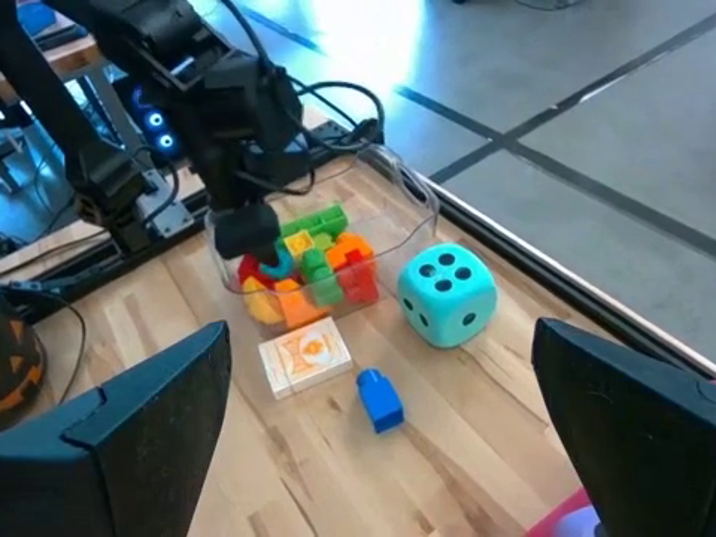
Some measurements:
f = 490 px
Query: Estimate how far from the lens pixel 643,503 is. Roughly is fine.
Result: I'd say 8 centimetres.
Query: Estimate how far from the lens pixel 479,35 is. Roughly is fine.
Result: I'd say 302 centimetres.
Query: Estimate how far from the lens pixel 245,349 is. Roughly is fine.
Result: I'd say 58 centimetres.
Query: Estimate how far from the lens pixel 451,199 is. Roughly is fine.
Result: I'd say 68 centimetres.
